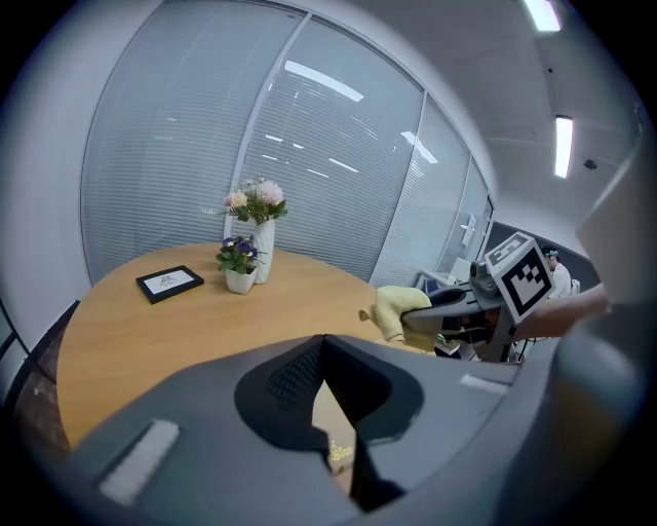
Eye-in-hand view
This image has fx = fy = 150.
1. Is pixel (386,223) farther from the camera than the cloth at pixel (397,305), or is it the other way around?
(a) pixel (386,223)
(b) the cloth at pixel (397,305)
a
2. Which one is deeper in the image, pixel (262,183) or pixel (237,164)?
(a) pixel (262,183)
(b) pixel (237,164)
b
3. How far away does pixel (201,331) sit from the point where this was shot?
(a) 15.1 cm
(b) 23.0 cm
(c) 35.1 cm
b
